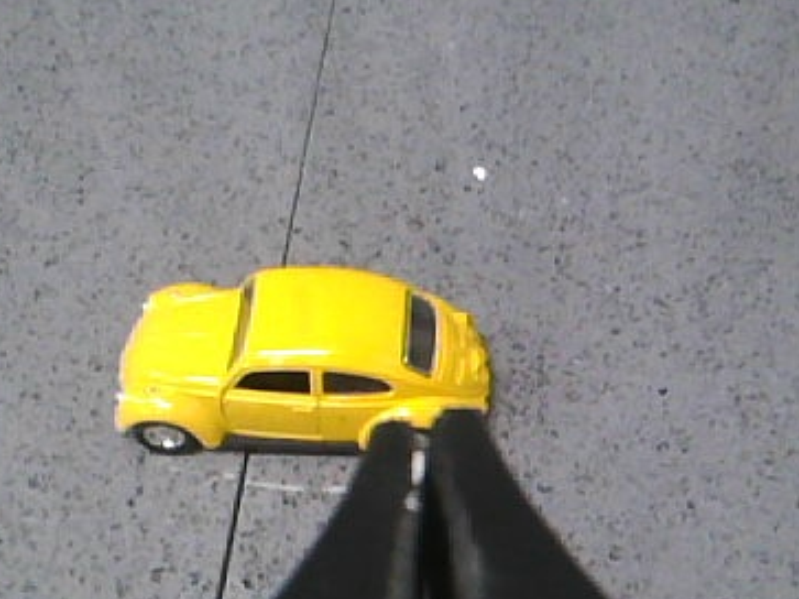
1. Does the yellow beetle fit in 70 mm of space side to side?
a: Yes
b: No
a
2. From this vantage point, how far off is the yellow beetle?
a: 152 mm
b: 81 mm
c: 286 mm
c
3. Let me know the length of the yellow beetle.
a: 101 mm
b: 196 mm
a
